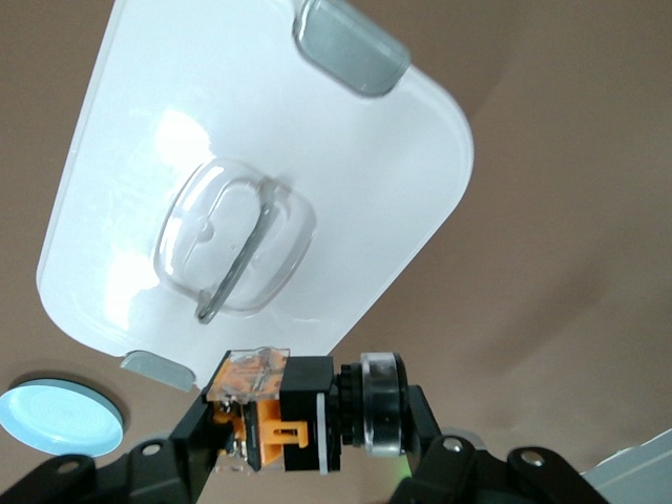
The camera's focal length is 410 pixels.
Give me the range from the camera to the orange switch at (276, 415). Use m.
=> The camera is 0.129 m from the orange switch at (276, 415).
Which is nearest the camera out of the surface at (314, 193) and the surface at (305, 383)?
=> The surface at (305, 383) is nearer.
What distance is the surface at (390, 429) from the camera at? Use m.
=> The surface at (390, 429) sits about 0.130 m away.
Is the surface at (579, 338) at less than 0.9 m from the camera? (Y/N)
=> Y.
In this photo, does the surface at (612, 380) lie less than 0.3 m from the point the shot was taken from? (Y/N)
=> N.
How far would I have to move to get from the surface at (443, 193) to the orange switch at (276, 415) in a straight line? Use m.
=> Roughly 0.197 m.
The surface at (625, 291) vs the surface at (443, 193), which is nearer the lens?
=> Going with the surface at (443, 193).
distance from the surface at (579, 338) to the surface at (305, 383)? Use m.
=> Straight line: 0.553 m.
